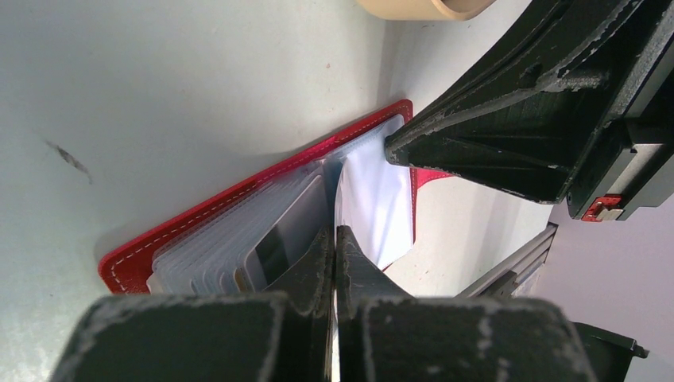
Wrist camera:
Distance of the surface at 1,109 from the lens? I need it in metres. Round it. 0.08 metres
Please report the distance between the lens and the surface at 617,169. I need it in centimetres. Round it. 11 centimetres
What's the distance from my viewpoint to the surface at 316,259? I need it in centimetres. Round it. 10 centimetres
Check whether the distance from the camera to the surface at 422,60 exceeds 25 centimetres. no
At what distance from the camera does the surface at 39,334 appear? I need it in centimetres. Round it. 10 centimetres
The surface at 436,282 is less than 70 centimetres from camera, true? yes
